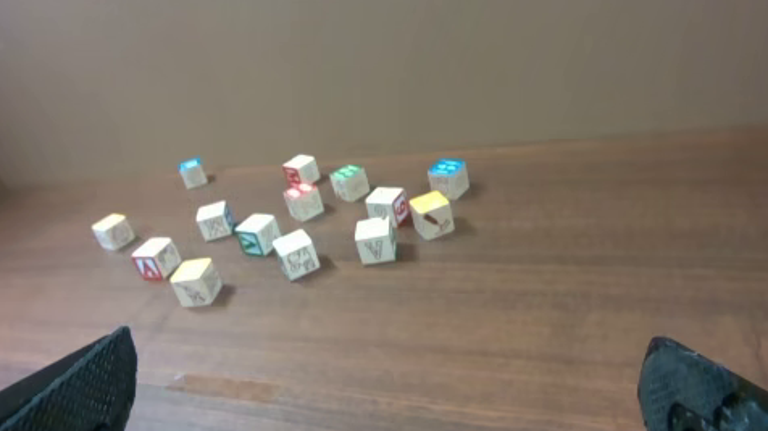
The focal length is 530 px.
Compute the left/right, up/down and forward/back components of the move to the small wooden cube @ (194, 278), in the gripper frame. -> left: 17.0 cm, down: 20.1 cm, forward: 29.7 cm
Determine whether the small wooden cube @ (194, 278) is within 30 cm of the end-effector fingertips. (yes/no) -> no
